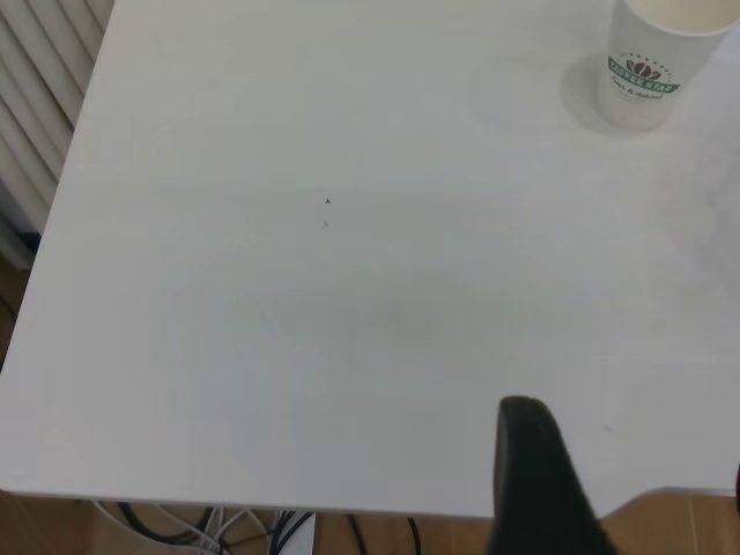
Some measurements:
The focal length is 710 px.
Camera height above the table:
19.1 inches
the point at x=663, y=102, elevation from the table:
1.6 inches
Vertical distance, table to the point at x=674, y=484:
0.0 inches
